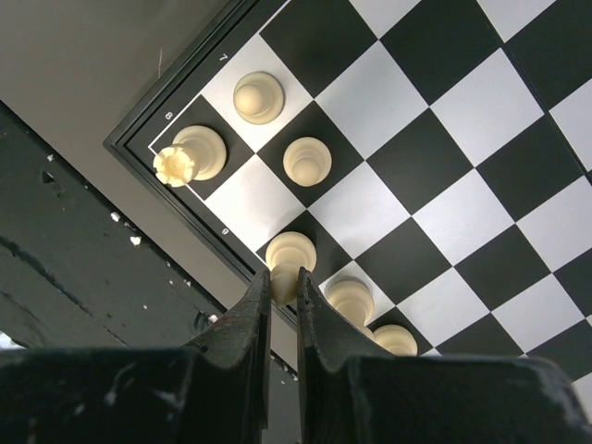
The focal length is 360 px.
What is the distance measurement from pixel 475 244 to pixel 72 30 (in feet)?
0.72

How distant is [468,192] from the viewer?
0.552ft

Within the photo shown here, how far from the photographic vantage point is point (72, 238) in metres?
0.20

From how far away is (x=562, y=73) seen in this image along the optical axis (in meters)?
0.15

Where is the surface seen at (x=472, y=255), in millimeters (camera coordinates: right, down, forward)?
(88, 15, 179)

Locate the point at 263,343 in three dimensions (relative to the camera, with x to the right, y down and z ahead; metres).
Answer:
(-0.007, 0.025, 0.076)

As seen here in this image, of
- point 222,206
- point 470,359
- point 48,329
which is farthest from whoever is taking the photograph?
point 48,329

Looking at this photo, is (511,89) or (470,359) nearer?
(470,359)

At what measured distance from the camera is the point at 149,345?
228 mm

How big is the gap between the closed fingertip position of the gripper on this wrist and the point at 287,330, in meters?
0.09

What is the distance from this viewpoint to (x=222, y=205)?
0.18 metres

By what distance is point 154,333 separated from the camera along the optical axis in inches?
8.88

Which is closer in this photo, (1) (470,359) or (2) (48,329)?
(1) (470,359)

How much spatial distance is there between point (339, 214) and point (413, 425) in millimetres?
146

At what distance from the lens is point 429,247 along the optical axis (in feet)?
0.59

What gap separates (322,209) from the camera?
17.4 centimetres

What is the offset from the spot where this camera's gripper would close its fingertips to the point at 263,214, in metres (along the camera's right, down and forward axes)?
(-0.012, -0.025, 0.027)

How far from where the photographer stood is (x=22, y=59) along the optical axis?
0.17 metres

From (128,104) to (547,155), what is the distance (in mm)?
201

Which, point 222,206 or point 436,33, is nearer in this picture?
point 436,33

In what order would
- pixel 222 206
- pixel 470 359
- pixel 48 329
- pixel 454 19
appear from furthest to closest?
pixel 48 329 → pixel 222 206 → pixel 454 19 → pixel 470 359

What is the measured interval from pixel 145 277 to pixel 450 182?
0.571ft

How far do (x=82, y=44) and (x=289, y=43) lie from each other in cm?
10.3

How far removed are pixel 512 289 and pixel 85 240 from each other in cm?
23.4

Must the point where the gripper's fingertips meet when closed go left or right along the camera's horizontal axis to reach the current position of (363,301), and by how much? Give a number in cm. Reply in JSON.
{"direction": "right", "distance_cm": 3.7}

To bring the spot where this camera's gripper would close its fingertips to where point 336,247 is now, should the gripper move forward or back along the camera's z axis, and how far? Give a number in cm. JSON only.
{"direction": "forward", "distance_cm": 3.2}

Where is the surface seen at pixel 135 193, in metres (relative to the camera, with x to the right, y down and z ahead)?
(-0.087, -0.017, 0.197)
